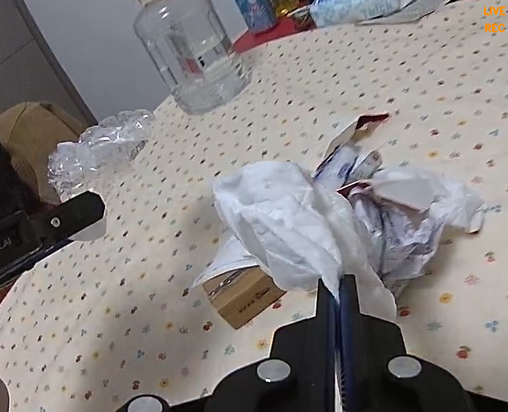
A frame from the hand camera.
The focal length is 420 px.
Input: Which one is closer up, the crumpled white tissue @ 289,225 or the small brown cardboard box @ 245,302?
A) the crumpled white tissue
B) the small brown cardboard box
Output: A
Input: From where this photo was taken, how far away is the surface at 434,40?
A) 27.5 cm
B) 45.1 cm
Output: B
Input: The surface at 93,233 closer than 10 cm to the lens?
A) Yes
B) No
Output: B
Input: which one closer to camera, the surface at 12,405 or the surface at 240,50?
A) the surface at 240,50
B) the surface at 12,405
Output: B
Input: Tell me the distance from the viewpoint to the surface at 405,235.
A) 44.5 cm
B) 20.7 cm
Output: B
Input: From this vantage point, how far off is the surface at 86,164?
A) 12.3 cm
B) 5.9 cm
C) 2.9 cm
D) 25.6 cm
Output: D
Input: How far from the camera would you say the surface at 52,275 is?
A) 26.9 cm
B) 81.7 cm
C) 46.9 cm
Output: C
